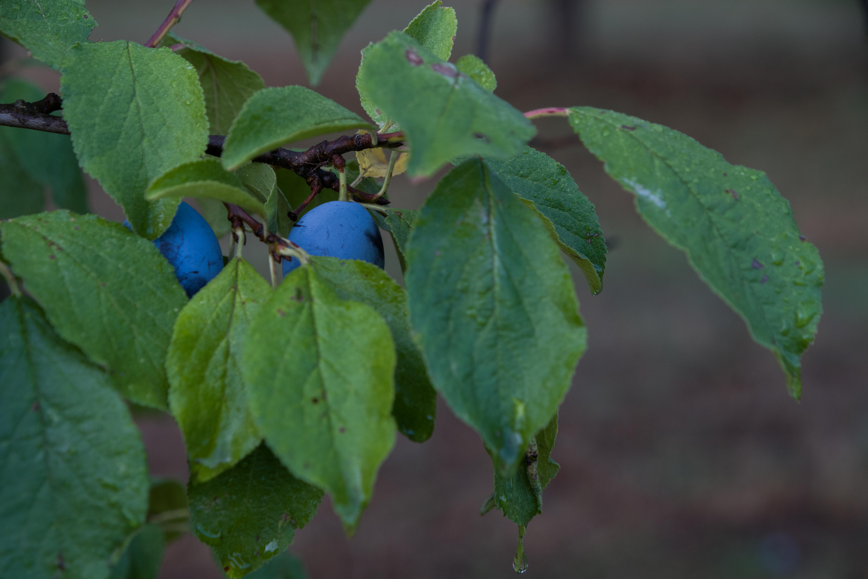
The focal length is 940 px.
### Which is at less depth: the green leaf near column 492, row 310 or the blue plum near column 337, row 234? Answer in a sentence.
Of the green leaf near column 492, row 310 and the blue plum near column 337, row 234, nearest the camera position is the green leaf.

